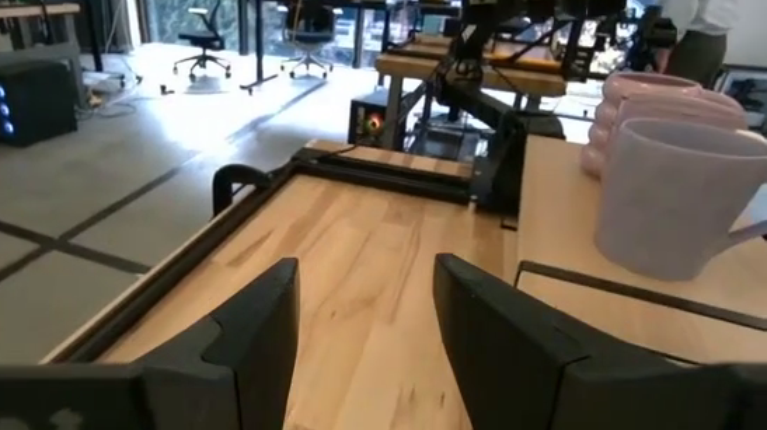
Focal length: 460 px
Question: How far does the arm still need to advance before the fingertips are even with the black strip at 557,273? Use a full sentence.
Answer: Ignoring sideways offset, the black strip at 557,273 is ahead of the fingertips along the approach axis by 200 millimetres.

Question: I need to line up with the black strip at 557,273. How far sideways? Use a full sentence.
Answer: To line the gripper up with the black strip at 557,273, it needs to move 163 millimetres to the right.

Question: Please say if the ribbed lavender mug is on the left or right of the tool. Use a full sentence.
Answer: To reach the ribbed lavender mug, the hand has to go right.

